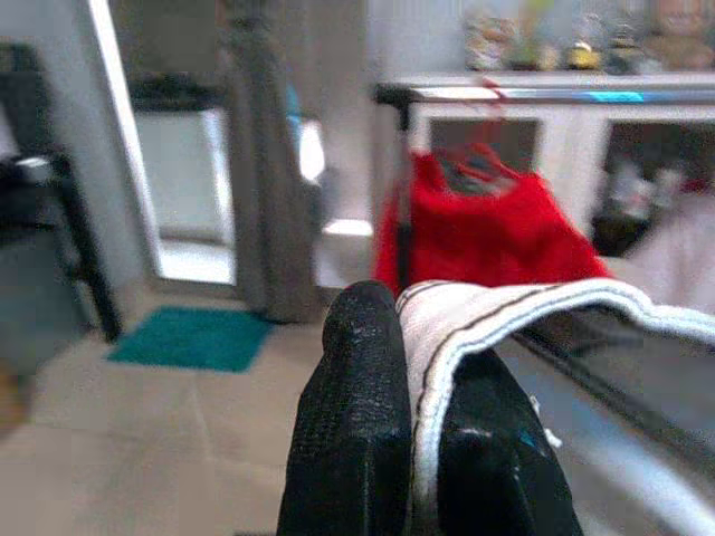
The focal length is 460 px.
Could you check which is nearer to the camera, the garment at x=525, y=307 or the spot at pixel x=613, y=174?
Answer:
garment at x=525, y=307
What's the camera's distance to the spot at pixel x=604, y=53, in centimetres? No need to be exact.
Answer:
104
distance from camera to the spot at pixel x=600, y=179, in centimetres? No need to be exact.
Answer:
94
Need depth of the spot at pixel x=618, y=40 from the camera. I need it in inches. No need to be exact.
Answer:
40
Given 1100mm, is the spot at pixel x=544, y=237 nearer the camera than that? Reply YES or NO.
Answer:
YES
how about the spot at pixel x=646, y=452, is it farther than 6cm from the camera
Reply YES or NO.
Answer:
YES
